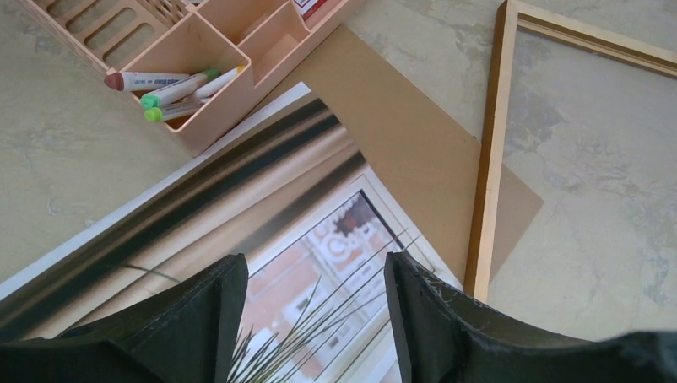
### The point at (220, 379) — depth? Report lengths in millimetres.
Around 114 millimetres.

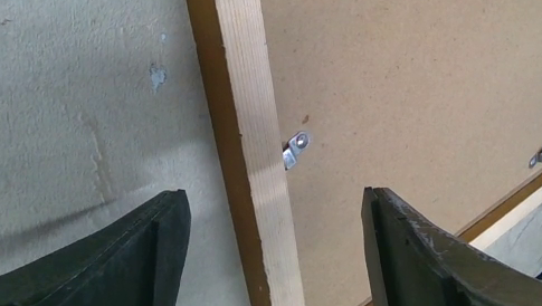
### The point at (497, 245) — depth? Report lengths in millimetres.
Around 330 millimetres.

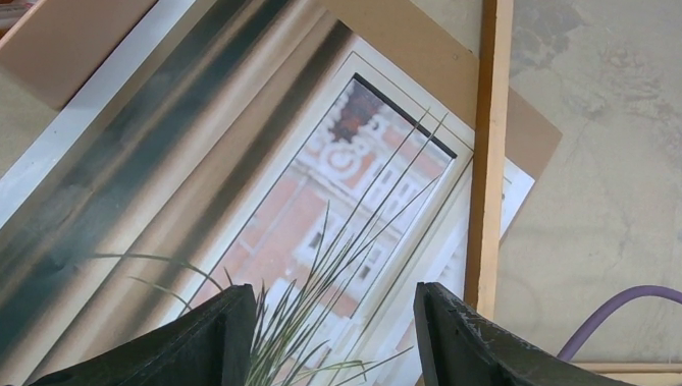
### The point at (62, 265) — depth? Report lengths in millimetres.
Around 270 millimetres.

